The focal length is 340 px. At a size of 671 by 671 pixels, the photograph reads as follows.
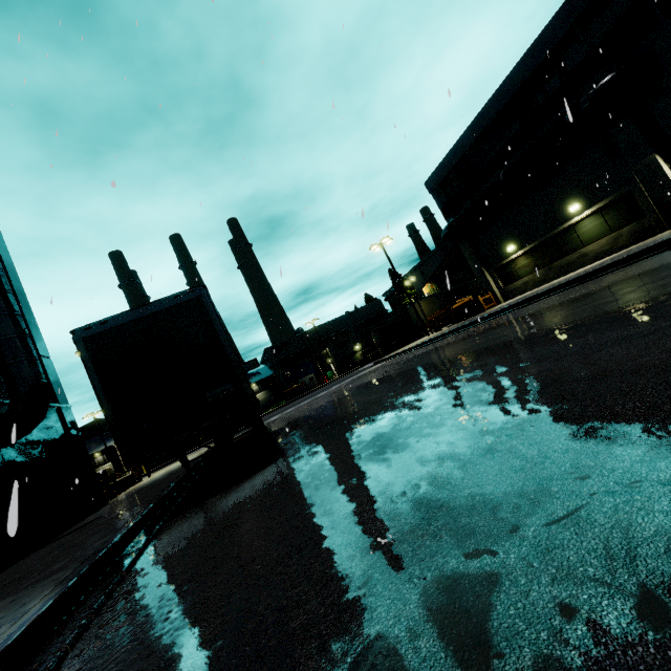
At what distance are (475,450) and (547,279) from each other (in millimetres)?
21882

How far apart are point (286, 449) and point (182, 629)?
553 centimetres

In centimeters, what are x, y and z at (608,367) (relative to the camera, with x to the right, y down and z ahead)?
(257, 30, 316)

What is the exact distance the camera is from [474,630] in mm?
1254

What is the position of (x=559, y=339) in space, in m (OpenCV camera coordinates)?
(3.55, 0.06, 5.32)

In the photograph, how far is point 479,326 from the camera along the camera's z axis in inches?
640

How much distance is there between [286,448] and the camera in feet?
25.9

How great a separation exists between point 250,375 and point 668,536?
64.2 meters

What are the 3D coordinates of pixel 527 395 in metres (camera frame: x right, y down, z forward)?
(1.99, 0.62, 3.47)

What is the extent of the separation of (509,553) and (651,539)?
21.0 inches

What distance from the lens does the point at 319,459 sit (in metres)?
5.16

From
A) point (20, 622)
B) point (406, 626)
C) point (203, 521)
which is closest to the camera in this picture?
point (406, 626)

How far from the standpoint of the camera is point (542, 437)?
2.45 m

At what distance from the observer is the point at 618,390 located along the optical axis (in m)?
2.61

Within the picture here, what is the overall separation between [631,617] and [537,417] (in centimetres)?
195

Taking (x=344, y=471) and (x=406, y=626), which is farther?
(x=344, y=471)

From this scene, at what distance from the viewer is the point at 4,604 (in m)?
4.46

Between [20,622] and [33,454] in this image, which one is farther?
[33,454]

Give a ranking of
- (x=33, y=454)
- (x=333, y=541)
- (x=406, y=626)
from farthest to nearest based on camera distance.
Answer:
(x=33, y=454) → (x=333, y=541) → (x=406, y=626)

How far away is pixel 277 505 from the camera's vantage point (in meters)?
3.90

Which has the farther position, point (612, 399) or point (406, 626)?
point (612, 399)

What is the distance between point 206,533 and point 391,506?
115 inches

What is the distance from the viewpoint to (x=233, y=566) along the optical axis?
284 cm
